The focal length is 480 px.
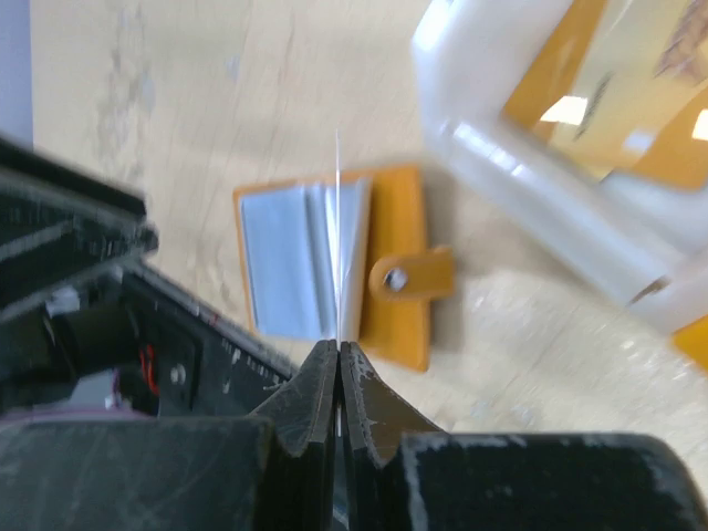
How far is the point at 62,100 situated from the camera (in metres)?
0.482

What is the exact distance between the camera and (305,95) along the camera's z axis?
0.289m

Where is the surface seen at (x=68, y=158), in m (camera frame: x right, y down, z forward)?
(-0.298, -0.111, 0.493)

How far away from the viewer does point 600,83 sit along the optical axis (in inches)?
7.46

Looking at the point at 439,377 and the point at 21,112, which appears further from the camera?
the point at 21,112

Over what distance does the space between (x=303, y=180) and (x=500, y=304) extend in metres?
0.138

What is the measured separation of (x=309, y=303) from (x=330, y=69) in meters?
0.137

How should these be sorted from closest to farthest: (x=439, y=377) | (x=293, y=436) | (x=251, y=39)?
(x=293, y=436), (x=439, y=377), (x=251, y=39)

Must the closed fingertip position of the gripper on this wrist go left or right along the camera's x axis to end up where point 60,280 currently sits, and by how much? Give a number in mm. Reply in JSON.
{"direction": "left", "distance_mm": 117}

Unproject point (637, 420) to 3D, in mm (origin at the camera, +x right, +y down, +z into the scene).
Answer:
(122, 67, 205)

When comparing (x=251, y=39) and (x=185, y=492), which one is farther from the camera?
(x=251, y=39)

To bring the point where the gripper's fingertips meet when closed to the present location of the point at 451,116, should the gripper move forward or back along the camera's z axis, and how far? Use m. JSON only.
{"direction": "forward", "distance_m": 0.040}

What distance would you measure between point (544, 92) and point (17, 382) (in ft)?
1.231

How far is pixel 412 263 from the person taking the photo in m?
0.216

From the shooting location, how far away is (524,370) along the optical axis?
232mm

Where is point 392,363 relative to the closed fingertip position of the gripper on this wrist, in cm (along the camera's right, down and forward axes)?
(2.6, 2.7, 12.2)

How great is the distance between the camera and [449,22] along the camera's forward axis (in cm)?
16.9

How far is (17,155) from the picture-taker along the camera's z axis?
192mm

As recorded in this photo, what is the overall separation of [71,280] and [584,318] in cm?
22.1

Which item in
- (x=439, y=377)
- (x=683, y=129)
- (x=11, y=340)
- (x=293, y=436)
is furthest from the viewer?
(x=11, y=340)

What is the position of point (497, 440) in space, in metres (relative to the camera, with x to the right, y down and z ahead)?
(0.010, 0.012, 0.033)

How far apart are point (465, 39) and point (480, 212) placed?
0.266 ft

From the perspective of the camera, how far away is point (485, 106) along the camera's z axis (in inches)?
8.03

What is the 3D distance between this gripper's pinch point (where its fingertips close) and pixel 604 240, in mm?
99

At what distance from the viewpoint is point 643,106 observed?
7.18 inches

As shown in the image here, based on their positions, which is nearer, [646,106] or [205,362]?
[646,106]

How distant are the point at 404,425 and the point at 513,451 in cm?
5.1
